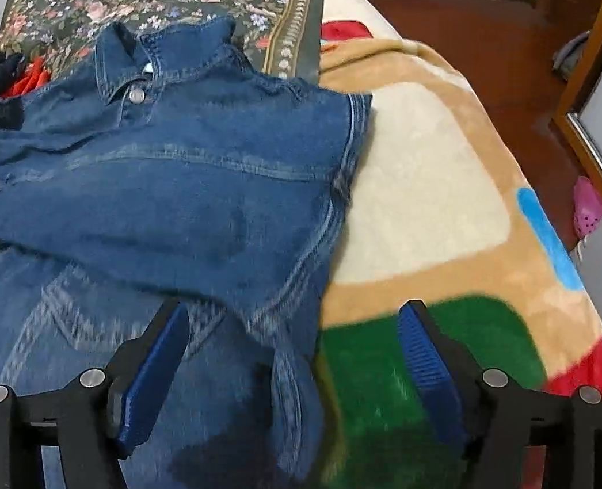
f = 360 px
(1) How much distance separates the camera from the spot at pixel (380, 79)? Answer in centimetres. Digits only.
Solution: 32.7
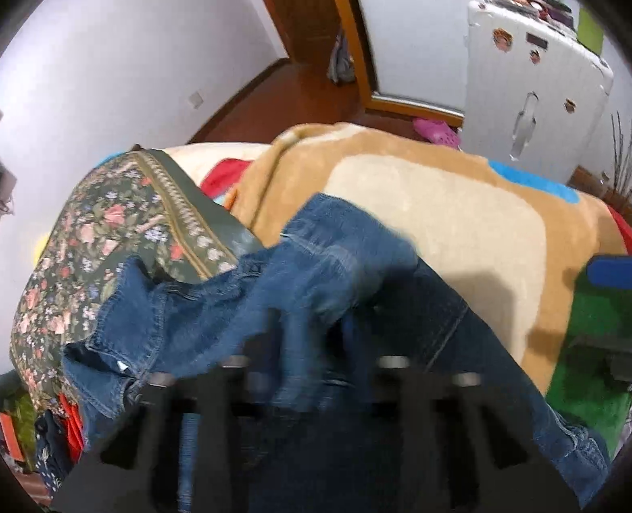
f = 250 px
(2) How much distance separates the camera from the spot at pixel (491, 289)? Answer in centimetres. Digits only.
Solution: 12.7
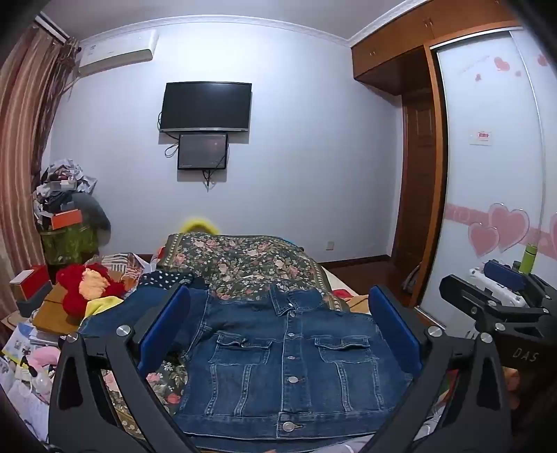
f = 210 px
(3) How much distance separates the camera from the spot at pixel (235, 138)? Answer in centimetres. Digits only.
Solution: 158.6
